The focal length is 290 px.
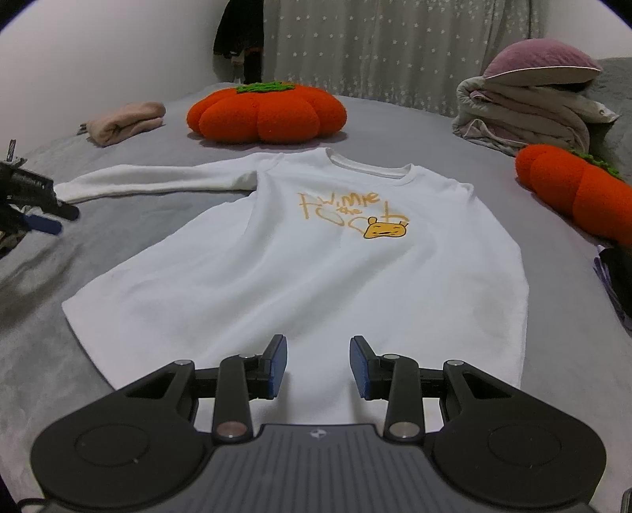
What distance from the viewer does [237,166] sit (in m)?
0.423

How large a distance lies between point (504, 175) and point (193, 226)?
0.671 m

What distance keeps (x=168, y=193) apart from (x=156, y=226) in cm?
9.2

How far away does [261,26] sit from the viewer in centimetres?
186.7

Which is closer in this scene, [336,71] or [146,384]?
[146,384]

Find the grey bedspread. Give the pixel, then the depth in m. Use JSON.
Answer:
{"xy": [138, 221], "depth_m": 0.314}

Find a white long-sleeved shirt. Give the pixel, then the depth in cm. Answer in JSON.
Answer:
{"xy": [316, 257], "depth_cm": 27.3}

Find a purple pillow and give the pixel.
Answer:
(541,60)

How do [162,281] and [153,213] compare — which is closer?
[162,281]

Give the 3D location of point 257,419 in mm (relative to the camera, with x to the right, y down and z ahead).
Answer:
(-35, 86, 156)

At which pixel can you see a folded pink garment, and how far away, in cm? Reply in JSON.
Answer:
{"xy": [125, 122], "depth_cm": 62.2}

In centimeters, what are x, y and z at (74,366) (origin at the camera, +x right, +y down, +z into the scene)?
(-18.7, 7.2, 16.0)

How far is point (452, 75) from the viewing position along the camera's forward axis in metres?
1.754

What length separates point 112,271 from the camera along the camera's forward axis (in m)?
0.236

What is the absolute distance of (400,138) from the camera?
2.242ft

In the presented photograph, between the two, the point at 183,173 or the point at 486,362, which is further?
the point at 183,173

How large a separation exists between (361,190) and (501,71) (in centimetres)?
75.0

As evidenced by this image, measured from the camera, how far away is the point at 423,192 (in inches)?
15.70

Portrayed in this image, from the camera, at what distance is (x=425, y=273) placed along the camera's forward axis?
0.264 meters

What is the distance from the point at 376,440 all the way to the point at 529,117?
42.33 inches

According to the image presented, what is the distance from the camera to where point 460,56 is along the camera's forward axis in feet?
5.324
